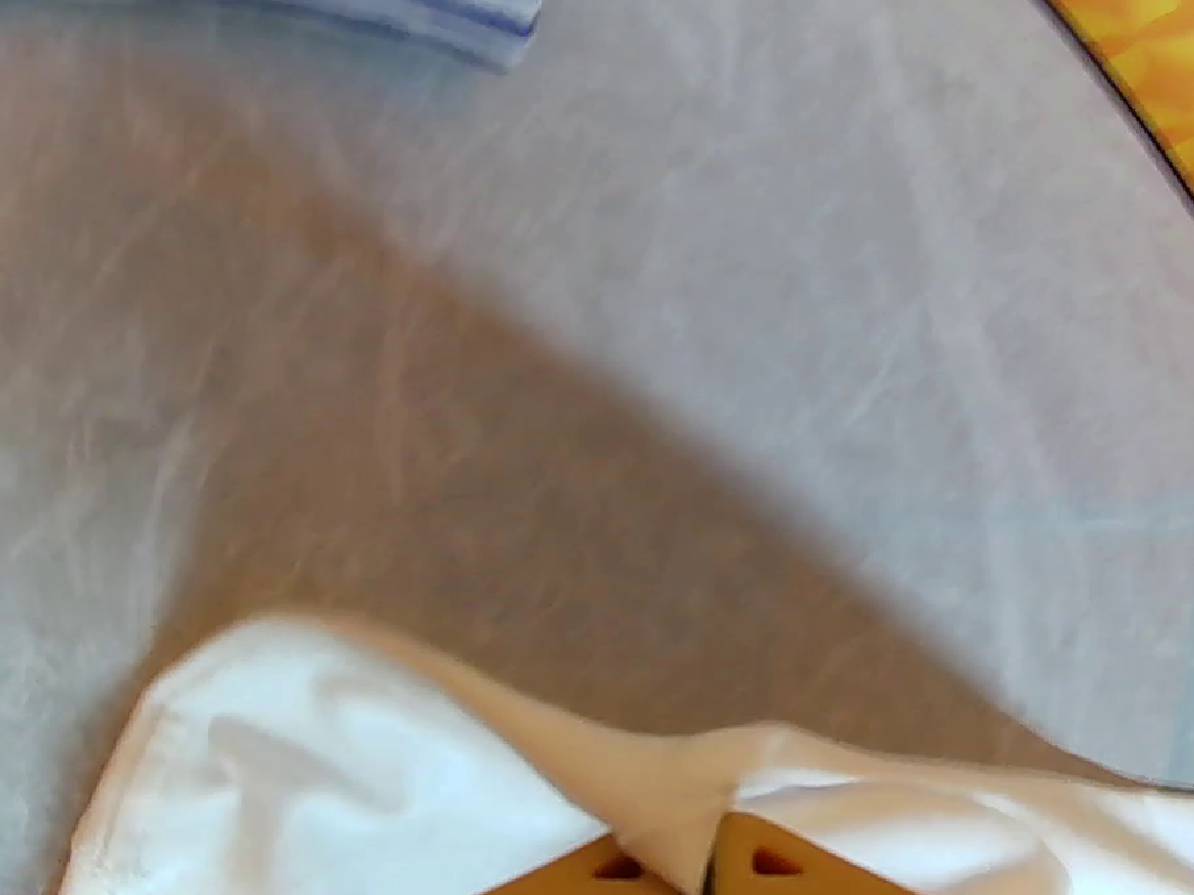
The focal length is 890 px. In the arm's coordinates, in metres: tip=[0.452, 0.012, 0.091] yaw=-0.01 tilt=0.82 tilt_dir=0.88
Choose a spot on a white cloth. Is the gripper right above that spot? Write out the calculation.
White cloth: at (311, 787)
Where the gripper would land: (399, 681)
Gap right in the image ~ -0.017 m
Gap up in the image ~ -0.021 m
Image right, in the arm's axes = (cos(yaw), sin(yaw)) = (cos(-0.01), sin(-0.01)) = (1.000, -0.010)
Image up, in the arm's axes = (-sin(yaw), cos(yaw)) = (0.010, 1.000)
Move = gap right * image right + gap up * image up = -0.017 * (1.000, -0.010) + (-0.021) * (0.010, 1.000) = (-0.017, -0.021) m
Target = tip + move = (0.452, 0.012) + (-0.017, -0.021) = (0.435, -0.009) m
Length of the move = sqrt((-0.017)**2 + (-0.021)**2) = 0.027 m
Lined up (within 0.02 m)? 0.027 >= 0.02, so no
